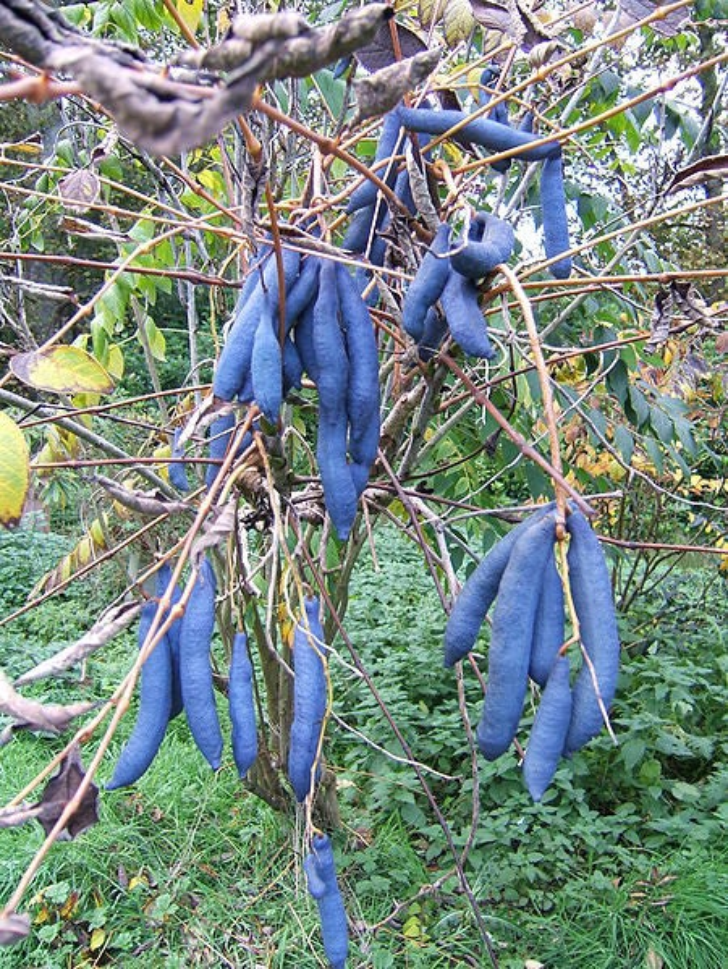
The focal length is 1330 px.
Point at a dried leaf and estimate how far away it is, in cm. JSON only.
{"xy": [288, 44], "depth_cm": 34.0}
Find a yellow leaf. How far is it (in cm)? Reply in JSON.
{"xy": [62, 371], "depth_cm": 53.3}
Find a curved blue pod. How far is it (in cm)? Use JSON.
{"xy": [332, 403], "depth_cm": 52.6}
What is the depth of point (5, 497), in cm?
47.2
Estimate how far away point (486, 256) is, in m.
0.488
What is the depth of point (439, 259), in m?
0.512
